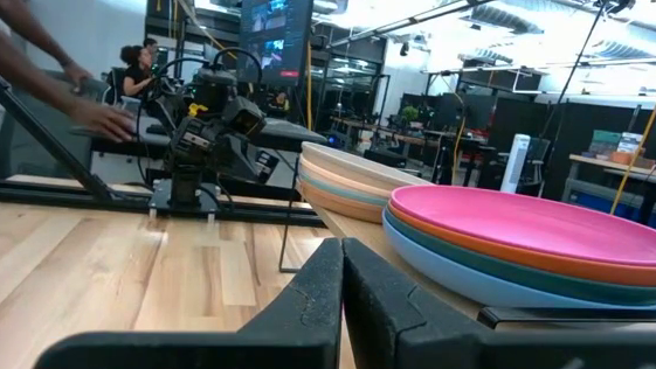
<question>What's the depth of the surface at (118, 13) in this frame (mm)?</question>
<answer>4650 mm</answer>
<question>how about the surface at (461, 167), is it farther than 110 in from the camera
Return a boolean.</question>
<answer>true</answer>
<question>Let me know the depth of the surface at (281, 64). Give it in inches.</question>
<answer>49.4 in</answer>
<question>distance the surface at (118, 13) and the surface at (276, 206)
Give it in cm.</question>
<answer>507.7 cm</answer>
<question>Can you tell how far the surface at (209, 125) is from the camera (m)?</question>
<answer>0.584 m</answer>
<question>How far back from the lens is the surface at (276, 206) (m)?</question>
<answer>0.849 m</answer>
